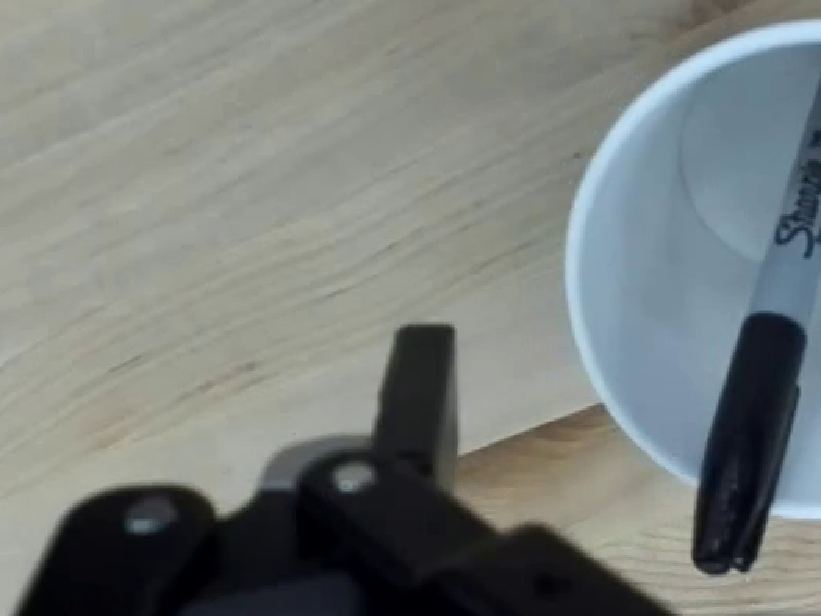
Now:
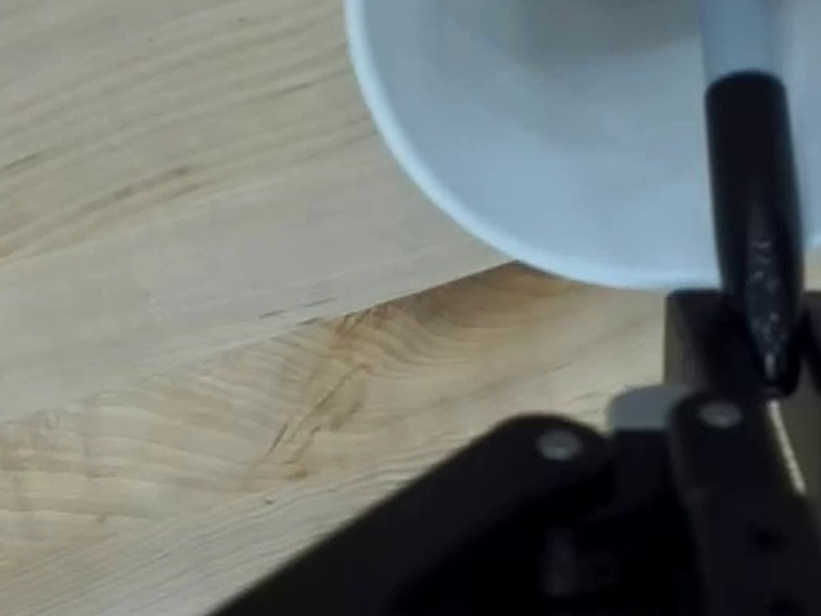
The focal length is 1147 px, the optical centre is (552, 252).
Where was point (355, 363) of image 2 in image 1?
hidden
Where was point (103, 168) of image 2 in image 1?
[189, 366]
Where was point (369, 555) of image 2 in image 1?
on the gripper
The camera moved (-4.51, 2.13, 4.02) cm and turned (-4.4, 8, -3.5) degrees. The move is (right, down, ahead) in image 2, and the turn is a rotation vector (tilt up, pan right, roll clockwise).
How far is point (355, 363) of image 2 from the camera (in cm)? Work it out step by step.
Match in image 1: hidden, so can't triangulate
Depth by eye: about 30.7 cm
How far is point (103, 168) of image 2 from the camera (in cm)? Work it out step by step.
Match in image 1: (189, 366)
Lens distortion: small
Without the rotation = (189, 366) rotated by (4.4, -8, 3.5) degrees = (1, 253)
Parallax in x = 1 - 103 = -102 px
Pixels from centre = 1 - 552 = -551 px
Depth = (focal length * move right - pixels from centre * move ahead) / parallax = (1147 * (-4.51) - (-551) * 4.02) / (-102) = (-5172.97 - (-2215.02)) / (-102) = -2957.95 / (-102) = 29.0 cm
